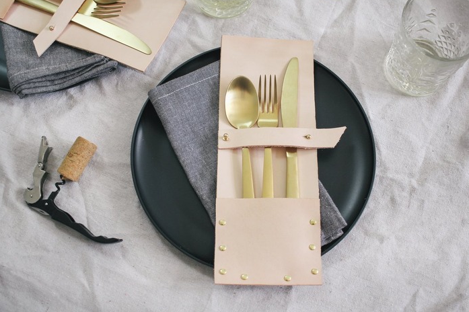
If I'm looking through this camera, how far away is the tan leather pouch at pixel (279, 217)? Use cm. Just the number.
73.6

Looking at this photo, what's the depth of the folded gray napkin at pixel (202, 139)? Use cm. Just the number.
78.6

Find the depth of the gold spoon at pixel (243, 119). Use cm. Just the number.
78.5

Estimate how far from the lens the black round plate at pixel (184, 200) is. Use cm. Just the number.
76.9

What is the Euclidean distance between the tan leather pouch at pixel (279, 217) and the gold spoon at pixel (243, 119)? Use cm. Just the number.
12.2

